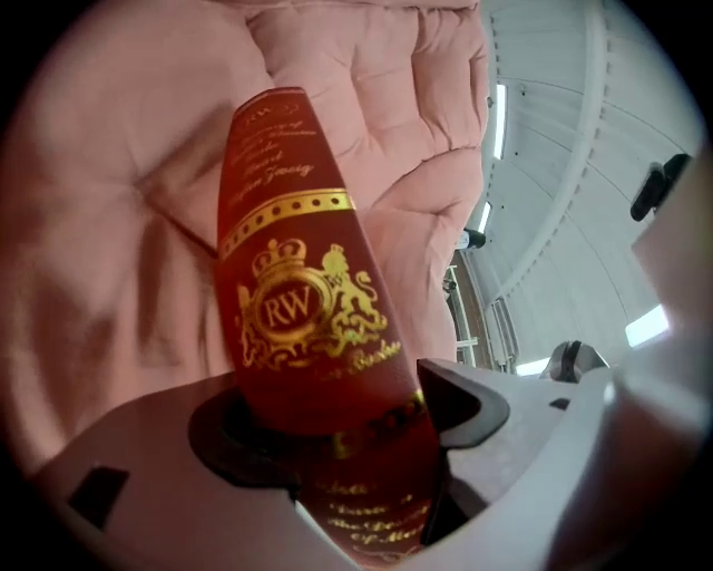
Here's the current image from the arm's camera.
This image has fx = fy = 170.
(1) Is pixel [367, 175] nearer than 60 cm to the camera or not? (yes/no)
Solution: yes
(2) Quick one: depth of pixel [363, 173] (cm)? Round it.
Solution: 27
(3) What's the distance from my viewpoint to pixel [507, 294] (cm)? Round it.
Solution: 292
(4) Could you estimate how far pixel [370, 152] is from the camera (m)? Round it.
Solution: 0.25
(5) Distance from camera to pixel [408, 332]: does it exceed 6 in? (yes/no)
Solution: yes
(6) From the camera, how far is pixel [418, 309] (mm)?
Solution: 224
